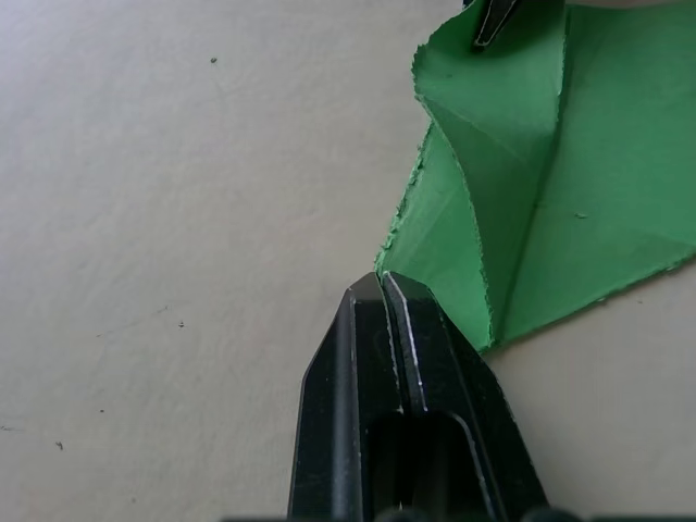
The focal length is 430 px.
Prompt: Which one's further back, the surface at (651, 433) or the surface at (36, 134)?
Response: surface at (36, 134)

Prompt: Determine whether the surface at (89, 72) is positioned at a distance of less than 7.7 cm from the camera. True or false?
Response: false

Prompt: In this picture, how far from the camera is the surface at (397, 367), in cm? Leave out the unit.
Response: 6.5

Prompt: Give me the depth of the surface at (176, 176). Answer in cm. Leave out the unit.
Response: 12.4

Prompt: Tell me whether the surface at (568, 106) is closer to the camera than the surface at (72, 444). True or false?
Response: false

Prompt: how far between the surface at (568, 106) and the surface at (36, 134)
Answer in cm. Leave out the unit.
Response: 16.3

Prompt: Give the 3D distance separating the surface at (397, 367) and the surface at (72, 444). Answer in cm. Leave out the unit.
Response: 8.2

